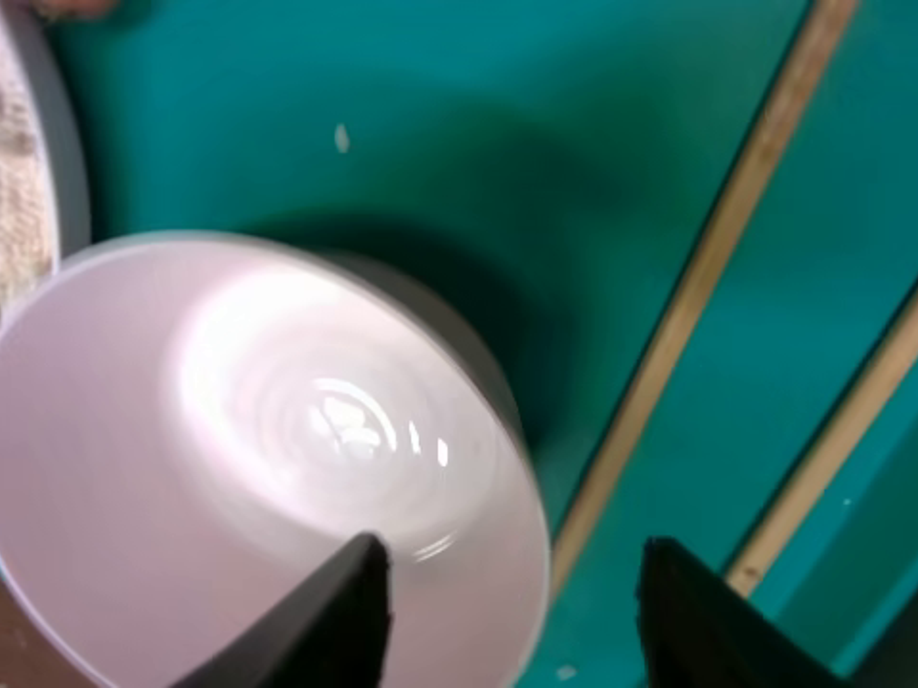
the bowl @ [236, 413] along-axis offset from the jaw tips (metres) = 0.07
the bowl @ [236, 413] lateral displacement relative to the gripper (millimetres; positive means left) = +72
